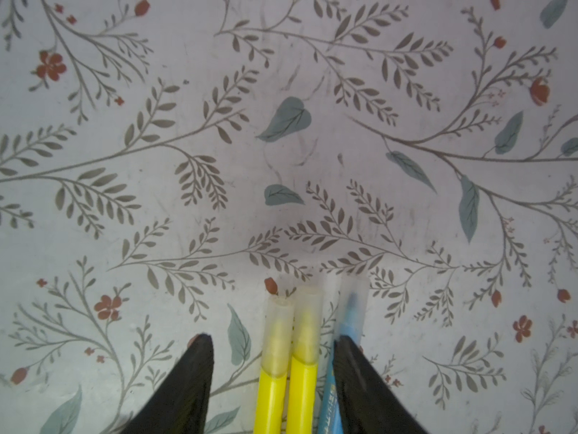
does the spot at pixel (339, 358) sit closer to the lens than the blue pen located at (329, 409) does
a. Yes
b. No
a
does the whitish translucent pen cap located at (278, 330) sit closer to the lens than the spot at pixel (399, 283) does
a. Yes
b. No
a
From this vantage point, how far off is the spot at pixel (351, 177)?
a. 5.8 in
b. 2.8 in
a
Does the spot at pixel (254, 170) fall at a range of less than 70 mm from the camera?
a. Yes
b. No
b
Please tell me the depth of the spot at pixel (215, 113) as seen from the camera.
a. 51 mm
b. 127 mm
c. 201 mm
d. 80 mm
b
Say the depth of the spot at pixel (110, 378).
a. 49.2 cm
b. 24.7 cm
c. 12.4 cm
c
